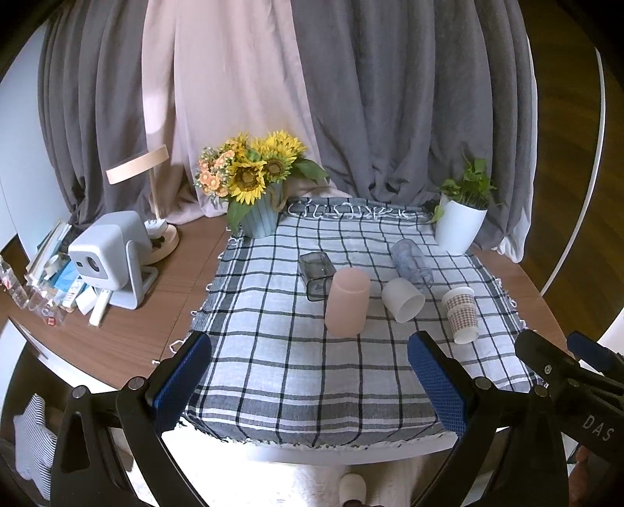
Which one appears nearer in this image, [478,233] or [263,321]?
[263,321]

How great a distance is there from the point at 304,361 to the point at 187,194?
2.270 feet

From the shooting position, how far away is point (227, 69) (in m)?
0.441

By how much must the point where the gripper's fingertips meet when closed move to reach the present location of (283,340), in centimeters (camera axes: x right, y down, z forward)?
(-4.4, 9.5, 26.3)

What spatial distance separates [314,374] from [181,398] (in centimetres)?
30.4

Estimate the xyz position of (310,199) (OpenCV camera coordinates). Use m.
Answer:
(0.004, -0.199, 0.718)

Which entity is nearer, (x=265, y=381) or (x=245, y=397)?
(x=245, y=397)

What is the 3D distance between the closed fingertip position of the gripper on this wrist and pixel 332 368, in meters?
0.259

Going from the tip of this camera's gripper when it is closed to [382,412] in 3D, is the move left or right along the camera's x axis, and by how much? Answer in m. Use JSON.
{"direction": "right", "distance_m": 0.106}

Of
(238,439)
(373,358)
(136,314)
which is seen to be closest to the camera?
(238,439)

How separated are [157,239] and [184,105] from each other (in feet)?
1.268

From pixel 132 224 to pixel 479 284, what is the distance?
81.8 centimetres

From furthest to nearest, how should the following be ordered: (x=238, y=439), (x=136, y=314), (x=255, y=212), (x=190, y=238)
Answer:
(x=190, y=238)
(x=255, y=212)
(x=136, y=314)
(x=238, y=439)

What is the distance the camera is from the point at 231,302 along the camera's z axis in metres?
0.457

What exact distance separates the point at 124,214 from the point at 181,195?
14.33 inches

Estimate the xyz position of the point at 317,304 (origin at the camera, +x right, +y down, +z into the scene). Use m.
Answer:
(0.015, 0.076, 0.458)

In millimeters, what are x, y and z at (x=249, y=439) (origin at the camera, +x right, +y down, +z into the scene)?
(-91, 265, 285)

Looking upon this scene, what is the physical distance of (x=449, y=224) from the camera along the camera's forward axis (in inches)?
21.72

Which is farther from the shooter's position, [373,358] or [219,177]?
[219,177]

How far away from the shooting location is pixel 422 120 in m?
0.485

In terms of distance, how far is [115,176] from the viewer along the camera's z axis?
0.388 m

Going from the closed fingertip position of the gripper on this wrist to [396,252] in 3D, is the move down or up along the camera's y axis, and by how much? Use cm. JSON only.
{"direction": "up", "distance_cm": 6.3}

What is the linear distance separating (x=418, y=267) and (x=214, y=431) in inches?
18.77

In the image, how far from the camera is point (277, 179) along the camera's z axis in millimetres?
471

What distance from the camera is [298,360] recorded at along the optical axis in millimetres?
364

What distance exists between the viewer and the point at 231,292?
477 mm

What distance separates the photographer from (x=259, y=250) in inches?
23.40
